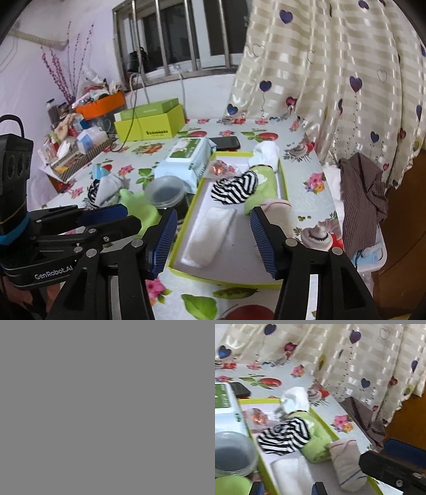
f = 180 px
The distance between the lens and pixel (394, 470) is 11.7 centimetres.
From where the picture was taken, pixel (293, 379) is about 57.7 centimetres away.
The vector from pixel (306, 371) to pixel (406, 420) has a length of 68.8 centimetres.
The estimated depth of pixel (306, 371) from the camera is 57.3 centimetres.
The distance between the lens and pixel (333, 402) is 47.9 centimetres.
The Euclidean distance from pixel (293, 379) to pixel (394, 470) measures 49.9 centimetres.
